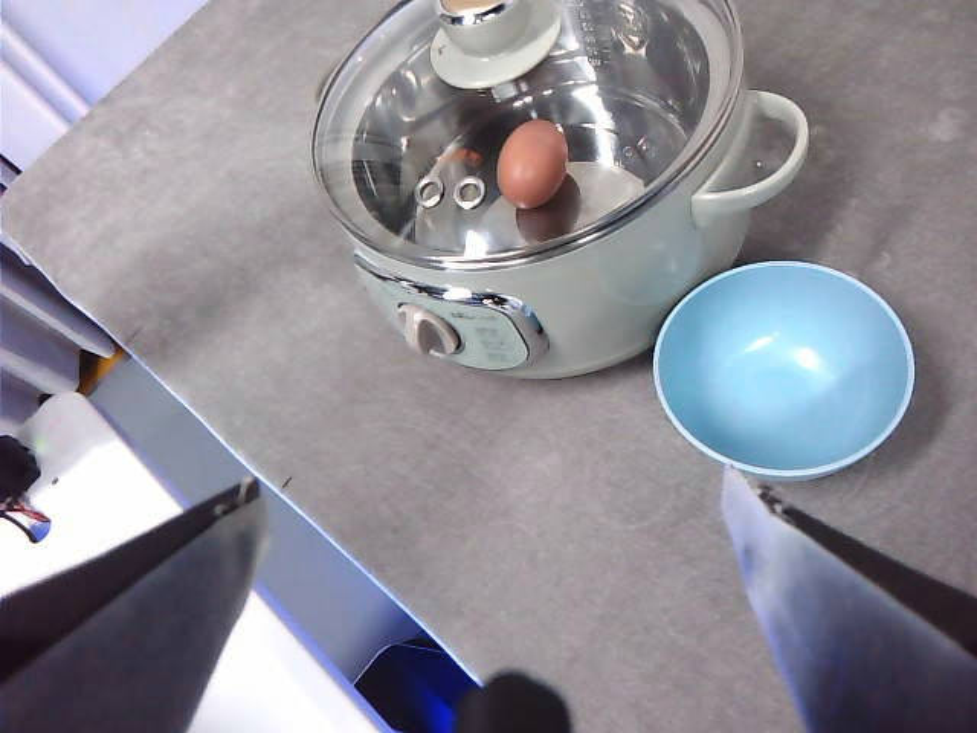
Q: What is the lateral distance, with direction, from the gripper tips to the bowl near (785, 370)? Tell me briefly.
A: About 0.159 m right.
Q: How far away from the viewer does the brown egg near (530, 171) sit? Tell me briefly.
A: 0.415 m, roughly.
Q: In the image from the wrist camera, what shift lines the gripper up on the brown egg near (530, 171)? Answer in a sentence.
A: The offset is 0.019 m right and 0.031 m up.
